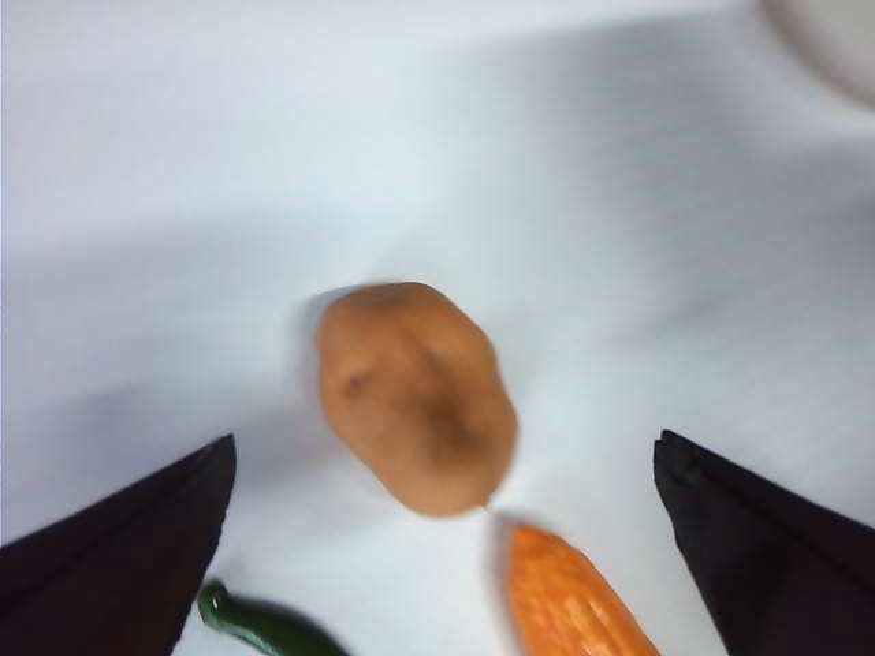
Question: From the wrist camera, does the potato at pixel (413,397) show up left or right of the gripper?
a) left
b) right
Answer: a) left

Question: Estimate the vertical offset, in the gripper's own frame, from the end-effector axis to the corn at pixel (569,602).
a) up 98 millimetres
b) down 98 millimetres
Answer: b) down 98 millimetres

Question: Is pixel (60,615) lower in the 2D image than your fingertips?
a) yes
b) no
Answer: a) yes

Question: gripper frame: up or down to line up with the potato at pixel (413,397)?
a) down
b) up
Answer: a) down

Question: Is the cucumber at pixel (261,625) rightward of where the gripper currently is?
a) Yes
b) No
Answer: b) No

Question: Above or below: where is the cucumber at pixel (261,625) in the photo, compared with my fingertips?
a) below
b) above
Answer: a) below

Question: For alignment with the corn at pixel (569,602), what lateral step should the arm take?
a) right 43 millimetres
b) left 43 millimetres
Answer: a) right 43 millimetres

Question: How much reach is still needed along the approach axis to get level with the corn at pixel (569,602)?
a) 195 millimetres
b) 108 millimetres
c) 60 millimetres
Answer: c) 60 millimetres

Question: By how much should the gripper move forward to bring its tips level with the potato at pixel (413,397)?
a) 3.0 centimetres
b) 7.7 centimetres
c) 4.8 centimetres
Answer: b) 7.7 centimetres

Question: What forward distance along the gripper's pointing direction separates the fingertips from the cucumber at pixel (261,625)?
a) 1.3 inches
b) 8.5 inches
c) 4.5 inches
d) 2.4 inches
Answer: d) 2.4 inches

